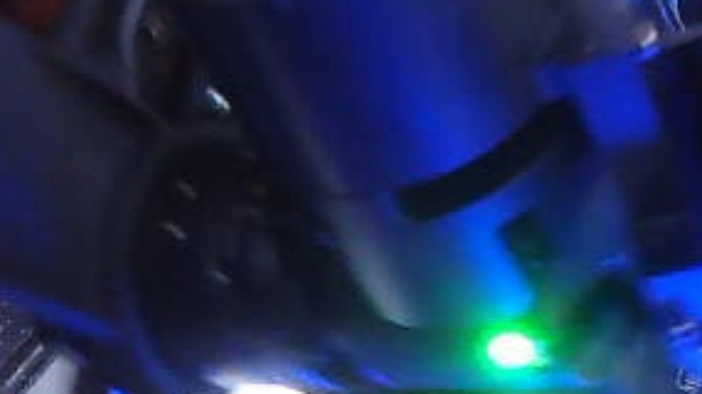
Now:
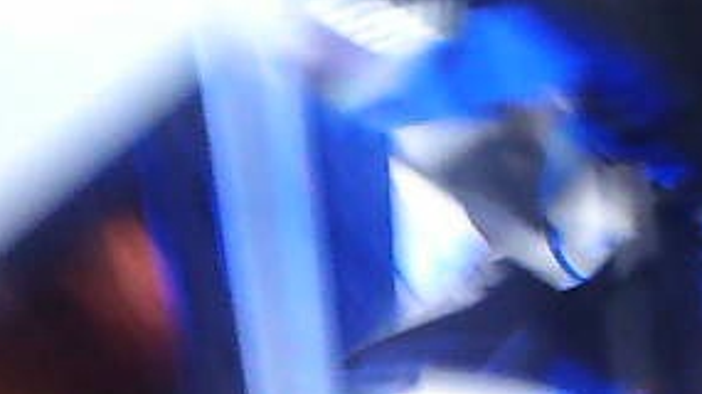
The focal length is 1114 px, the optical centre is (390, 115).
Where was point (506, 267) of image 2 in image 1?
moved
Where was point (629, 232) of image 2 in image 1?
moved
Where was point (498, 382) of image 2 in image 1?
moved
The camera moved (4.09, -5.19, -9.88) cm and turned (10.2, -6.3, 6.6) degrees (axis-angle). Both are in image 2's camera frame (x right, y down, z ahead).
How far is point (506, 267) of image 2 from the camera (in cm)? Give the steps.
In image 1: it moved, so can't triangulate
Estimated depth ≈ 21.7 cm
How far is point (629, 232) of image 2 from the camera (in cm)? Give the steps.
In image 1: it moved, so can't triangulate
Estimated depth ≈ 22.6 cm
